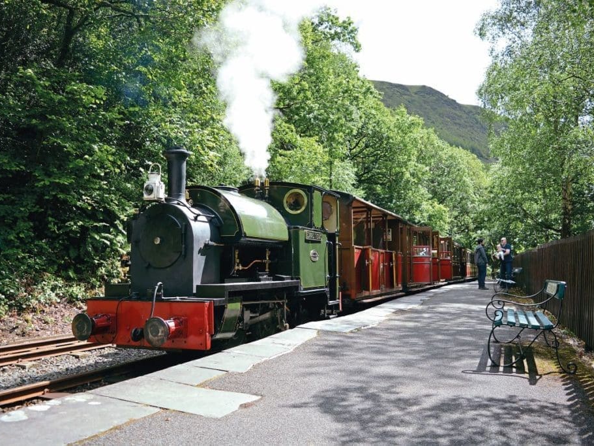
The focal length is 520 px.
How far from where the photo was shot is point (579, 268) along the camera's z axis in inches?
299

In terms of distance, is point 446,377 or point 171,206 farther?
point 171,206

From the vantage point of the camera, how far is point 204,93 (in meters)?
15.2

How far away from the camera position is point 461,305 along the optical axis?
1205 centimetres

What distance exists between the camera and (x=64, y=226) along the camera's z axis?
11832 millimetres

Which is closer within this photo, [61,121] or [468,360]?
[468,360]

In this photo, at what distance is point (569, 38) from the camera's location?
17.2m

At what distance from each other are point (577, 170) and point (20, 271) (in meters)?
17.2

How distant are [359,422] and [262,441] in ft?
2.64

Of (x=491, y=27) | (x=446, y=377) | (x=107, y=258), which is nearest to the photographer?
(x=446, y=377)

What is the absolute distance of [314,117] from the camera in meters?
23.2

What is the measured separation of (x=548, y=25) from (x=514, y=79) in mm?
2620

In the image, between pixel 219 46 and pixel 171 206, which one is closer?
pixel 171 206

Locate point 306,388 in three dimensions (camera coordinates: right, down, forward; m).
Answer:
(0.09, 1.57, 4.94)

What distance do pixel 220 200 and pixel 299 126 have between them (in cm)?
1681

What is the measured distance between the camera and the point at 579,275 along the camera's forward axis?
7534mm

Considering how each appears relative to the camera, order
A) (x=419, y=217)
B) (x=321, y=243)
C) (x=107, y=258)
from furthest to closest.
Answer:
(x=419, y=217) > (x=107, y=258) > (x=321, y=243)

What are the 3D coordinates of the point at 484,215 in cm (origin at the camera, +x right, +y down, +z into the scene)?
(1150, -44, 3201)

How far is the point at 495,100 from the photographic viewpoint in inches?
918

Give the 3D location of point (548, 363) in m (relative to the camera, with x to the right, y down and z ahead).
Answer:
(2.88, 1.61, 5.97)

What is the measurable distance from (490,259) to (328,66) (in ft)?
129

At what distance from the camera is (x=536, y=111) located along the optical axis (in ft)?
70.3

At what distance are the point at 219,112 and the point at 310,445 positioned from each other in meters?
13.0
